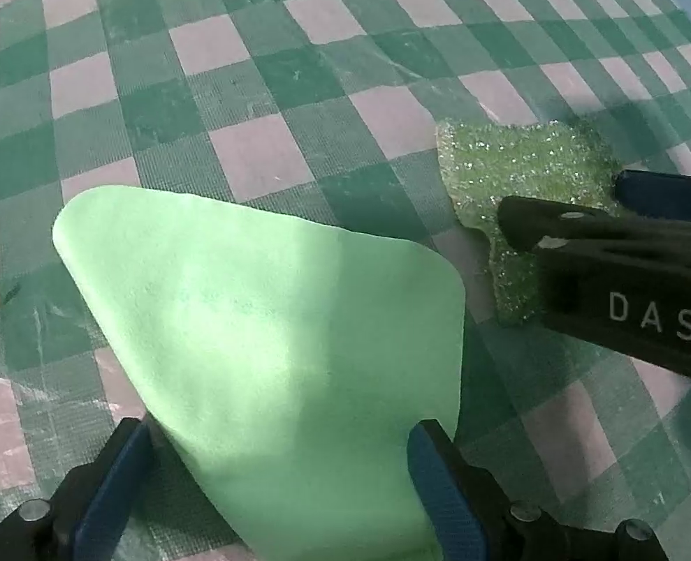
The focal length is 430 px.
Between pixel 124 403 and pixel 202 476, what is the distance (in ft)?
0.113

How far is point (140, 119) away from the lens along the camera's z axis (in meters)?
0.150

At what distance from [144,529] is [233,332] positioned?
0.067m

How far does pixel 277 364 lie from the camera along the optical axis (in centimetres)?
11.9

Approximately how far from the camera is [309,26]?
18.1 centimetres

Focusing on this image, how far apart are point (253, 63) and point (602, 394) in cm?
19.7

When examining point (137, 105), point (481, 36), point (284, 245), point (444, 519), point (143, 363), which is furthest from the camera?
point (481, 36)

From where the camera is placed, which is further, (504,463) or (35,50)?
(35,50)

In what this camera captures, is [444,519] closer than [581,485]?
Yes

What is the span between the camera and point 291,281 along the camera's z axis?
128 mm

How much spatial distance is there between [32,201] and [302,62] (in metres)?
0.128

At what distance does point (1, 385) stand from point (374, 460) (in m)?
0.121

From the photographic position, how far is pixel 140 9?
0.549 feet

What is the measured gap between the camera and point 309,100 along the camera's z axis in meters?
0.166

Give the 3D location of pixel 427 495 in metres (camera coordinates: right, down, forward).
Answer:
(0.022, 0.053, 0.096)

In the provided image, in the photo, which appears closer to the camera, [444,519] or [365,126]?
[444,519]

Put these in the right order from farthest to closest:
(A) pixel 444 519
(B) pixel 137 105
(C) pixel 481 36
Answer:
1. (C) pixel 481 36
2. (B) pixel 137 105
3. (A) pixel 444 519

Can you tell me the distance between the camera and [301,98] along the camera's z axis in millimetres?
166

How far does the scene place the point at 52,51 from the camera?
0.152 metres

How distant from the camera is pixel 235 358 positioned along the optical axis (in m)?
0.117

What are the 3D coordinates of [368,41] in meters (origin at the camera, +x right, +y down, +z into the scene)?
(0.015, -0.115, 0.185)

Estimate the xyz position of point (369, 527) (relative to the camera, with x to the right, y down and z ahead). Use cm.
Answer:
(0.9, 6.8, 10.5)
